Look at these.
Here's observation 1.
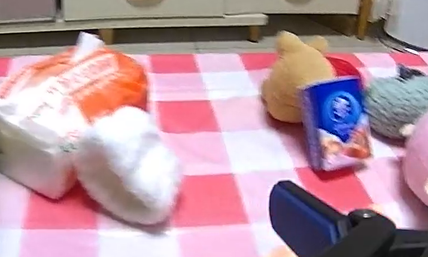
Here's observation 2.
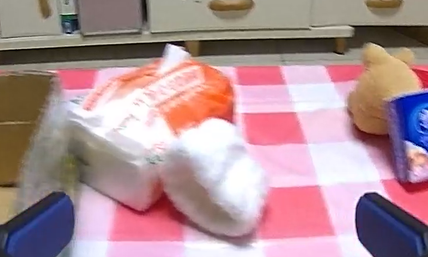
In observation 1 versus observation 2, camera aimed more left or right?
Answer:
Right
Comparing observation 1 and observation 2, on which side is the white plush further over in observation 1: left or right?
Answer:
Left
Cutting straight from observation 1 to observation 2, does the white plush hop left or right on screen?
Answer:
Right
